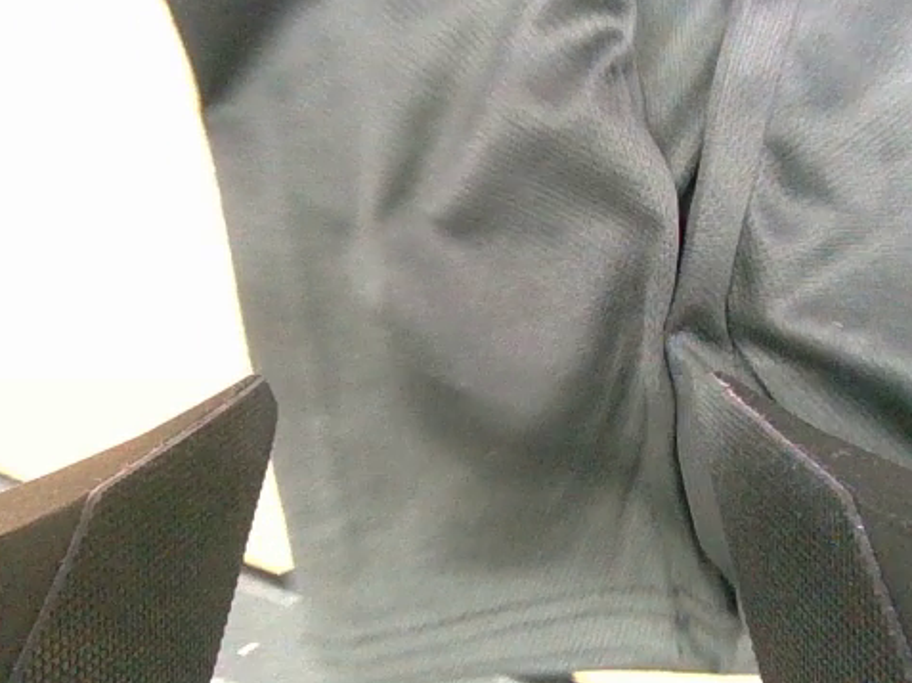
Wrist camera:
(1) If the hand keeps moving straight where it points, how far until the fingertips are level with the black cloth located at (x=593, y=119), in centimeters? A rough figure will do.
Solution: about 5 cm
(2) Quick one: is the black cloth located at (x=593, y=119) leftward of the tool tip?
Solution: no
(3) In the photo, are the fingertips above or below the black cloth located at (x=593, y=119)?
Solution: below
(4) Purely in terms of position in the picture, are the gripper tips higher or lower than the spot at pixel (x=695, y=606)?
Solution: higher
